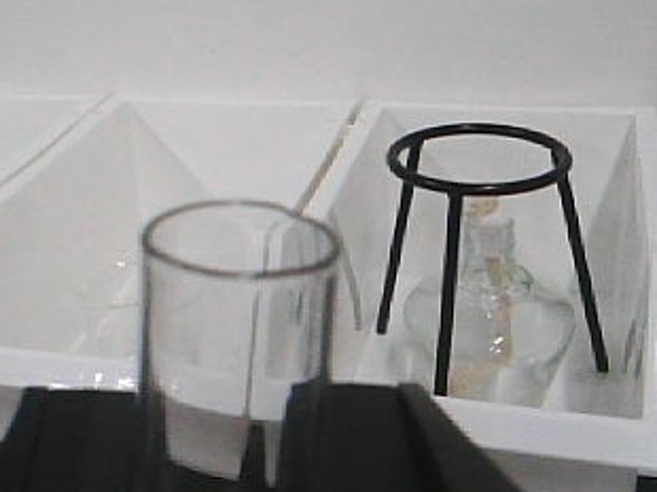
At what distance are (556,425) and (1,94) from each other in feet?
1.360

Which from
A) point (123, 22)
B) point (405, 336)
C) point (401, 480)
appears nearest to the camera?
point (401, 480)

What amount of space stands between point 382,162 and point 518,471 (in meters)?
0.205

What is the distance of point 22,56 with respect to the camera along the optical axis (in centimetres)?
63.9

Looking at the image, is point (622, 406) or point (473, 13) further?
point (473, 13)

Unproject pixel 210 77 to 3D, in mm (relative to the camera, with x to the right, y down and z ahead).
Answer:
(-70, -101, 619)

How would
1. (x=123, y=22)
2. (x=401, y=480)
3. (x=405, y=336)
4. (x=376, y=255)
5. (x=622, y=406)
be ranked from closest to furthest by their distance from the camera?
1. (x=401, y=480)
2. (x=622, y=406)
3. (x=405, y=336)
4. (x=376, y=255)
5. (x=123, y=22)

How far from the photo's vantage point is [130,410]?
0.348 ft

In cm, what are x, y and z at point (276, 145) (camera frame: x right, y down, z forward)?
(-3.1, -6.0, 62.1)

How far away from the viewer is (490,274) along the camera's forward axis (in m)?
0.492

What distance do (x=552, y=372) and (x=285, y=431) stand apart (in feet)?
1.416

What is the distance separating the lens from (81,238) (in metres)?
0.581

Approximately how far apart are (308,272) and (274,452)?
19mm

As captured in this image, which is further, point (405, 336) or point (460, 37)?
point (460, 37)

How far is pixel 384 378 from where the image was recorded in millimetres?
525

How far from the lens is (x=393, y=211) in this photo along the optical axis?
57.9cm

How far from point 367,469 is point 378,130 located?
0.504 meters

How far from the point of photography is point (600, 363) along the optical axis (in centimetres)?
51.3

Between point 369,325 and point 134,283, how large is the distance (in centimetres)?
15.5

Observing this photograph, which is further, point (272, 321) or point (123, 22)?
point (123, 22)

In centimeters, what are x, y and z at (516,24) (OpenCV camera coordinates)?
(10.0, -11.9, 57.2)

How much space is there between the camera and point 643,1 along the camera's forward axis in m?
0.554

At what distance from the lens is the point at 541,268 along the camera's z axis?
53.1 centimetres
